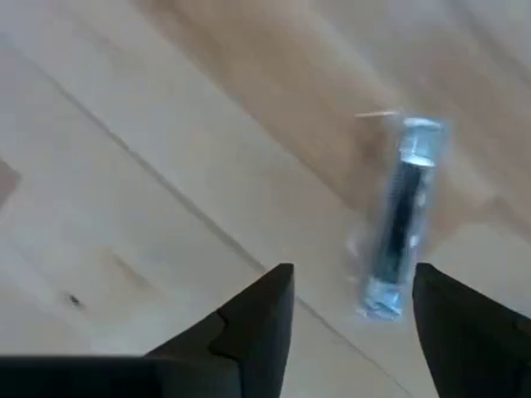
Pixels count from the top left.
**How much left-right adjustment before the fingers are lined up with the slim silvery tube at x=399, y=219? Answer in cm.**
right by 2.1

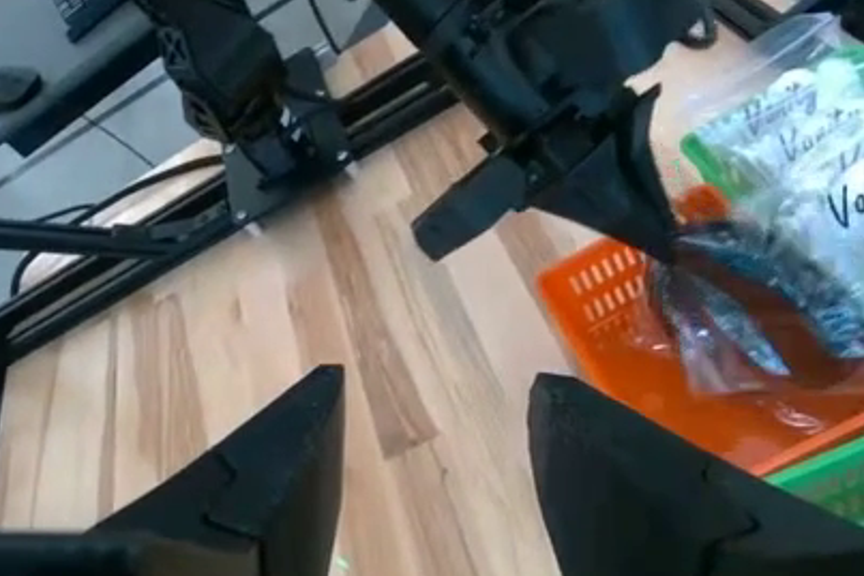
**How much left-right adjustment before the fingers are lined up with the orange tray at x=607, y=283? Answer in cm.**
right by 13.0

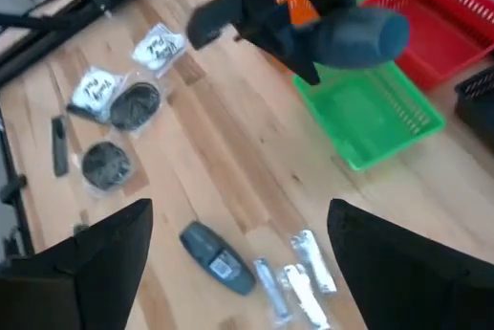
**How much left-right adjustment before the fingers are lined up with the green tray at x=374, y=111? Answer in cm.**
right by 21.2

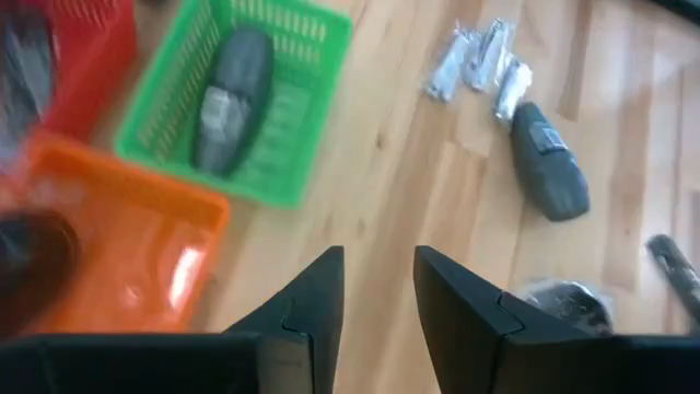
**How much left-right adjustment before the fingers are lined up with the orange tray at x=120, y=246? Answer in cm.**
left by 17.0

